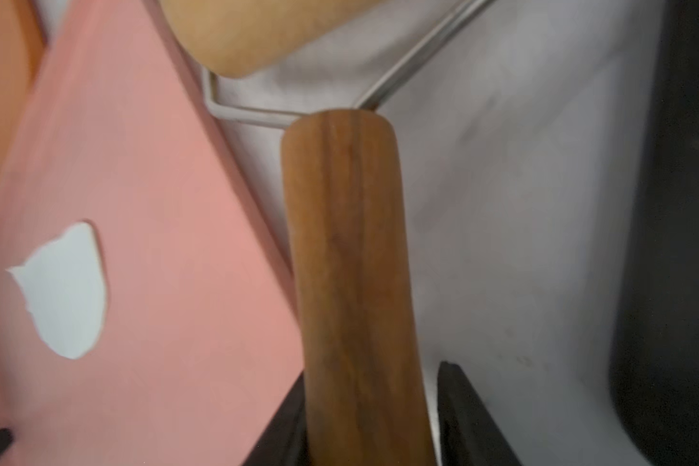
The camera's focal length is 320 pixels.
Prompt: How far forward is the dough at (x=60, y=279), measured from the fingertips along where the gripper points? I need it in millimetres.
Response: 109 mm

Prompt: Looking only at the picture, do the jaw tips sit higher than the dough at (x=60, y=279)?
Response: no

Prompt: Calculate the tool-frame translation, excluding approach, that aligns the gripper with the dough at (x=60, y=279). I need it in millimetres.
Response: 222 mm to the left / 56 mm down

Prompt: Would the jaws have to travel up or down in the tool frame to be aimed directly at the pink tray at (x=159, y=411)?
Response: down

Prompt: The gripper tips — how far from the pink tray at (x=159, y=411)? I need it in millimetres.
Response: 147 mm

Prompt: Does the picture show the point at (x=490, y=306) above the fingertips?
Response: yes

